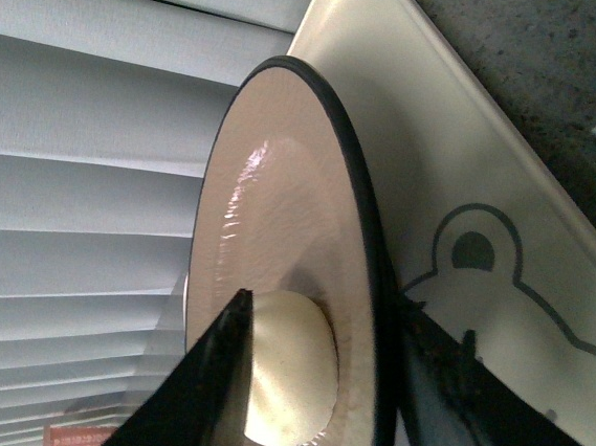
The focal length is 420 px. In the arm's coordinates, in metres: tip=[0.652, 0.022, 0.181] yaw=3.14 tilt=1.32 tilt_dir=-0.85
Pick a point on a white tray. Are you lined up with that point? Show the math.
White tray: at (455, 173)
Where the gripper would land, going straight down: (307, 300)
Gap right in the picture ~ -0.007 m, ignoring height (the point only appears right of the landing spot because of the viewpoint)
Gap up in the picture ~ 0.045 m
Picture right, in the arm's axes = (cos(yaw), sin(yaw)) = (cos(3.14), sin(3.14)) = (-1.000, 0.002)
Picture up, in the arm's axes = (-sin(yaw), cos(yaw)) = (-0.002, -1.000)
Move = gap right * picture right + gap up * picture up = -0.007 * (-1.000, 0.002) + 0.045 * (-0.002, -1.000) = (0.007, -0.045) m
Target = tip + move = (0.652, 0.022) + (0.007, -0.045) = (0.659, -0.023) m
Distance to move = sqrt(0.007**2 + (-0.045)**2) = 0.046 m
Lined up (within 0.02 m)? 0.046 >= 0.02, so no
